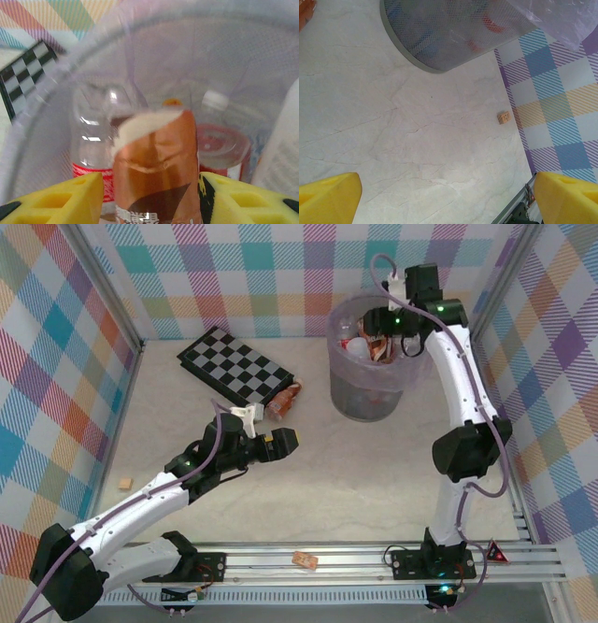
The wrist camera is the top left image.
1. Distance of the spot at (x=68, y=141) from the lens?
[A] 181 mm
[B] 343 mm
[A]
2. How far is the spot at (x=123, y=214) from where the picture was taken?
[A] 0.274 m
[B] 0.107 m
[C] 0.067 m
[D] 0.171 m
[B]
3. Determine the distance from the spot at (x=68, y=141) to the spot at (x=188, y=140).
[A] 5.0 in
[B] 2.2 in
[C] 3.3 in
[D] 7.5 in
[A]
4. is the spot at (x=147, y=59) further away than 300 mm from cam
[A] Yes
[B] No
[B]
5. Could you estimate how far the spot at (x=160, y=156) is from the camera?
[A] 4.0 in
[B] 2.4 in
[A]
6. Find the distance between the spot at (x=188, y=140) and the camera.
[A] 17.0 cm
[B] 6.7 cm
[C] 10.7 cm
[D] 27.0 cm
[C]
